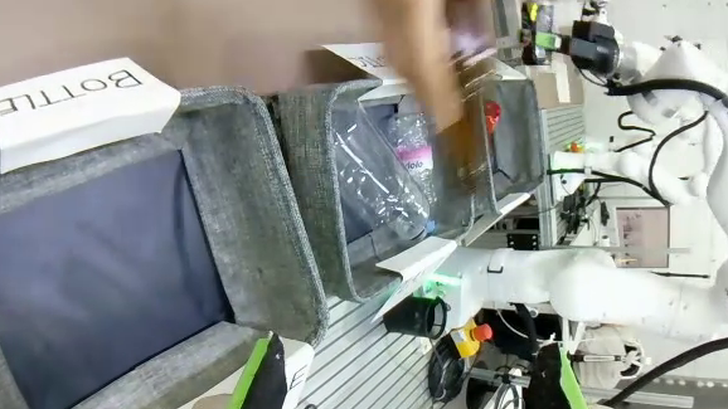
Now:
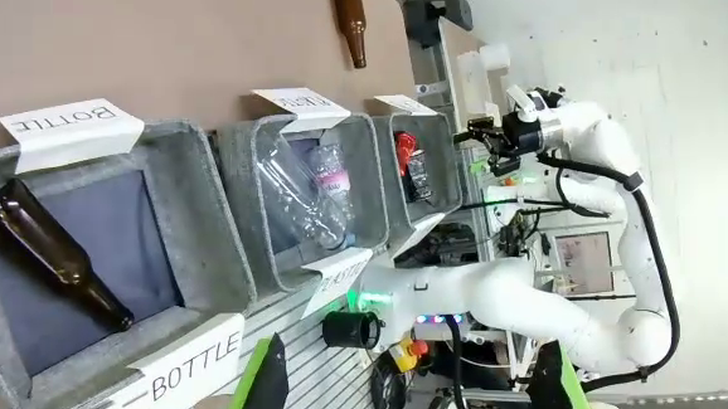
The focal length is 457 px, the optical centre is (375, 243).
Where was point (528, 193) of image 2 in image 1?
[596, 163]
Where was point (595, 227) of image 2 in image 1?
[655, 200]
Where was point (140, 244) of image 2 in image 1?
[178, 245]
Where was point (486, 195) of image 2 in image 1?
[553, 162]
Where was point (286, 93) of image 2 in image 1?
[364, 50]
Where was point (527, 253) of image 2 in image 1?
[587, 223]
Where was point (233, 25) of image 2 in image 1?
out of view
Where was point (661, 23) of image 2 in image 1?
out of view
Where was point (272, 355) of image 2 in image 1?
on the gripper
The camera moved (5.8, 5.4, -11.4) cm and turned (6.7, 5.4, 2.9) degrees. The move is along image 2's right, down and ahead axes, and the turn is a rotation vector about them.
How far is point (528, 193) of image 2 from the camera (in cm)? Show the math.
Same point in image 1: (596, 163)
Lens distortion: too large to triangulate
Depth ≈ 195.7 cm
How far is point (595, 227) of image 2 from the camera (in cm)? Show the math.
Same point in image 1: (655, 200)
Lens distortion: too large to triangulate
Depth ≈ 267.6 cm
